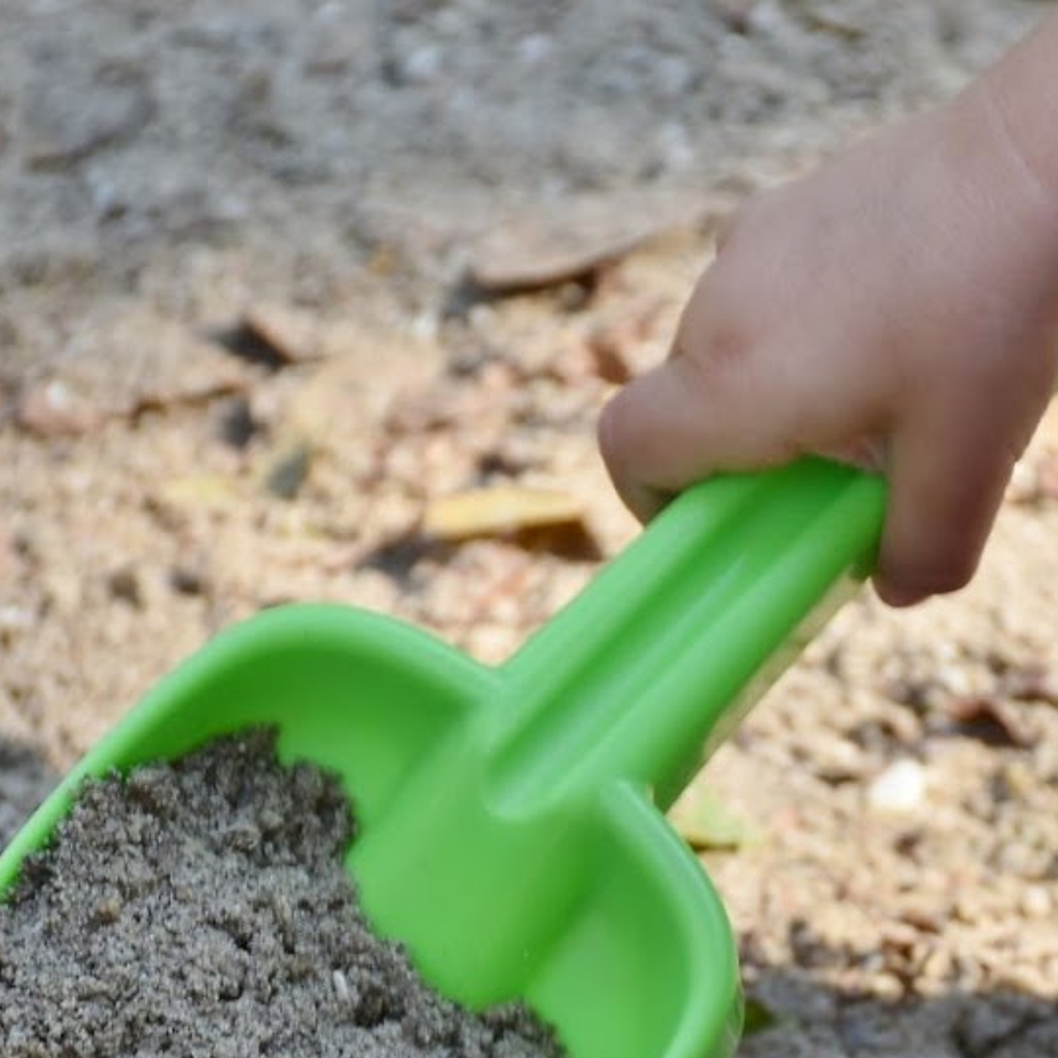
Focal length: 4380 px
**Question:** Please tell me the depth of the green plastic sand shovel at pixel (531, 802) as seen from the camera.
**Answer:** 57.9 centimetres

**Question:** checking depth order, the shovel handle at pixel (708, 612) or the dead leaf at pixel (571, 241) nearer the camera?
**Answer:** the shovel handle

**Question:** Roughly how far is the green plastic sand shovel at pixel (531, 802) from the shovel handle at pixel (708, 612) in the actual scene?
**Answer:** 3.4 centimetres

